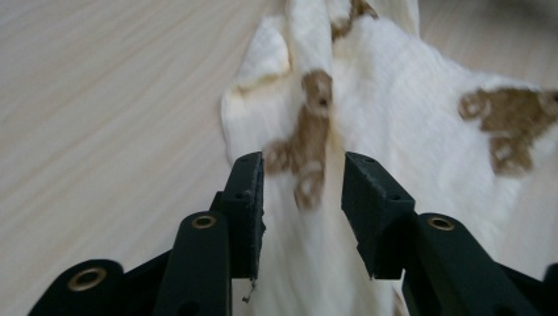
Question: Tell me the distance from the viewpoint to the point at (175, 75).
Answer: 21.1 centimeters

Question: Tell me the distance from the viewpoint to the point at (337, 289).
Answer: 14.4 centimeters

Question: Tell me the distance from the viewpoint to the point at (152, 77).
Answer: 21.0 centimeters

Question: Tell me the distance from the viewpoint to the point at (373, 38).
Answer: 22.8 centimeters

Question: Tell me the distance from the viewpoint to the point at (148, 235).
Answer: 15.4 centimeters

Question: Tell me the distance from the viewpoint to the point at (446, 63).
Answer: 22.4 centimeters

